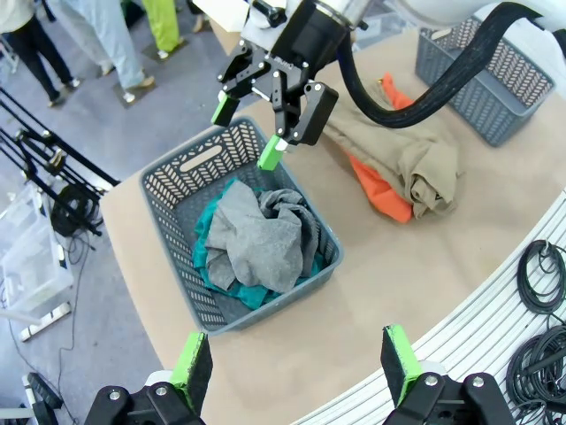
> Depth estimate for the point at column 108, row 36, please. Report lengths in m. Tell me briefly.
In this image, the depth of the point at column 108, row 36 is roughly 1.46 meters.
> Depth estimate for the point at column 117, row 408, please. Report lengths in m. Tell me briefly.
In this image, the depth of the point at column 117, row 408 is roughly 0.08 meters.
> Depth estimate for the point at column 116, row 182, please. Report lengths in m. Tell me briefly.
In this image, the depth of the point at column 116, row 182 is roughly 1.56 meters.
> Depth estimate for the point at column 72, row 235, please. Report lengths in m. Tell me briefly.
In this image, the depth of the point at column 72, row 235 is roughly 1.62 meters.
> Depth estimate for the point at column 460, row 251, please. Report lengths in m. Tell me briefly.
In this image, the depth of the point at column 460, row 251 is roughly 0.53 meters.
